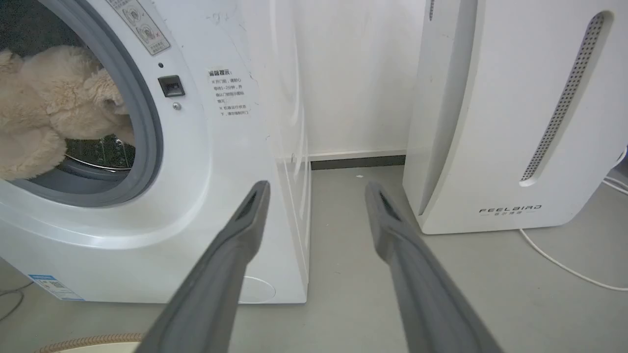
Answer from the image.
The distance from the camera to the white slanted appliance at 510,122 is 413 mm.
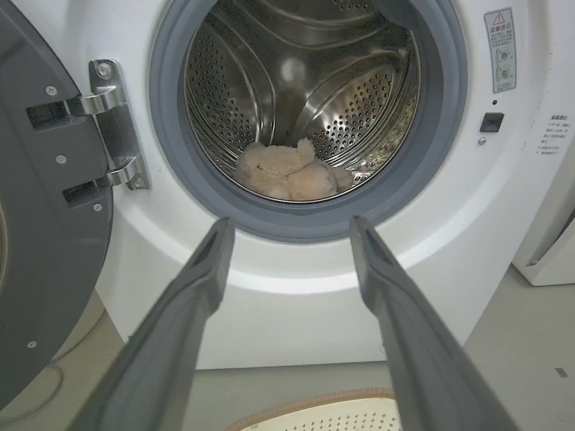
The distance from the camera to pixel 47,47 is 231 mm.
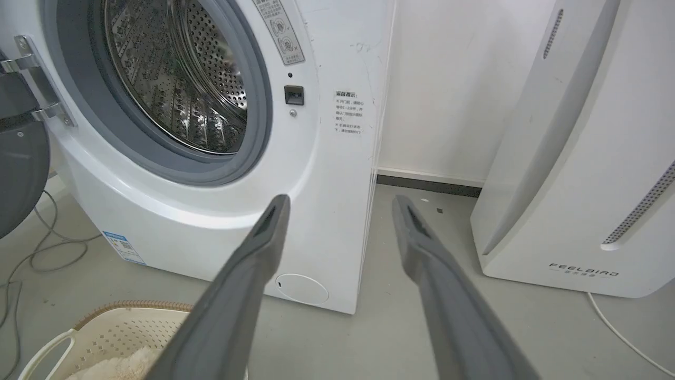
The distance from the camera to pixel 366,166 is 317 mm.
